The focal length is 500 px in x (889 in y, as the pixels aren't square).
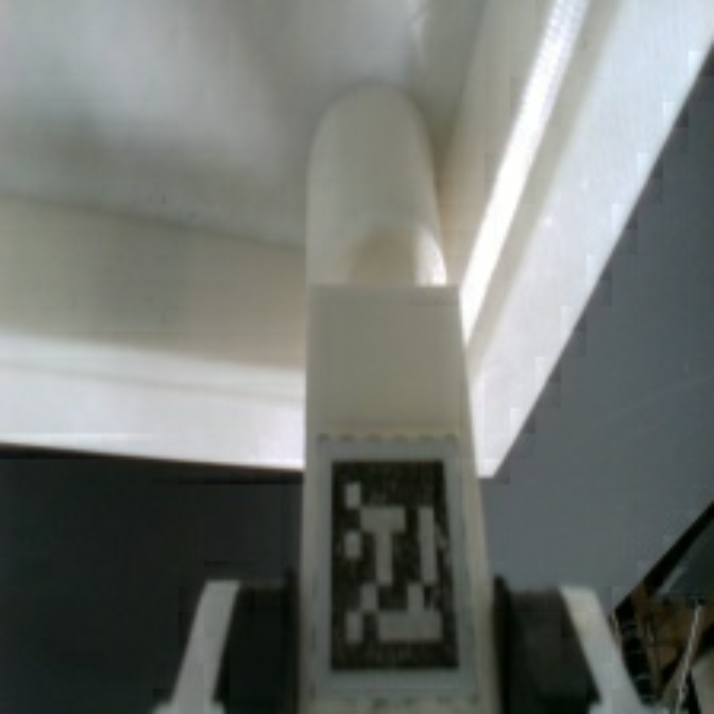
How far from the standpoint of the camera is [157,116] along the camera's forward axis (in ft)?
0.40

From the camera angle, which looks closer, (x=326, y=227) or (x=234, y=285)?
(x=326, y=227)

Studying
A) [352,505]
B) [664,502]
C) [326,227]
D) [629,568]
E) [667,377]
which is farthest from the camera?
[629,568]

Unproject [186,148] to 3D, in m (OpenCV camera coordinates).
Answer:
(-0.044, -0.029, 0.127)

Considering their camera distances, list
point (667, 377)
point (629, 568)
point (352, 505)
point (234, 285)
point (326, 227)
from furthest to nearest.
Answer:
point (629, 568) → point (667, 377) → point (234, 285) → point (326, 227) → point (352, 505)

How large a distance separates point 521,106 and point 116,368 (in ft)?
0.33

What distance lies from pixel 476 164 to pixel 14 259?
11.3 cm

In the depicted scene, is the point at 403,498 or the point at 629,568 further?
the point at 629,568

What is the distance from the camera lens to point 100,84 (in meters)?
0.12

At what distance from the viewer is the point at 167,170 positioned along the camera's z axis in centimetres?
12.9

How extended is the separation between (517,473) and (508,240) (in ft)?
0.40

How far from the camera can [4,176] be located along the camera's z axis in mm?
127

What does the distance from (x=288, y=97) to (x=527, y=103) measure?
0.06 metres

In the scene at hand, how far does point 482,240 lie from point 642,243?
0.08 meters

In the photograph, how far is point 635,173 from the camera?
0.339 feet

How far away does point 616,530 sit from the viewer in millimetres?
254

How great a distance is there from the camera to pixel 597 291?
167 mm

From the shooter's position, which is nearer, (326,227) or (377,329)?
(377,329)

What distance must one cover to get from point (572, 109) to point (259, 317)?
7.9cm

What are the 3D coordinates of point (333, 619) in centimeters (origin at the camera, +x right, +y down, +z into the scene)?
(-0.4, 2.2, 7.3)

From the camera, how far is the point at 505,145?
0.335 feet

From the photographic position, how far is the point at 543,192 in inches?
4.14

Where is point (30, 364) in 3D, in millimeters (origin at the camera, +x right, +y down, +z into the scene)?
(-80, 2, 122)
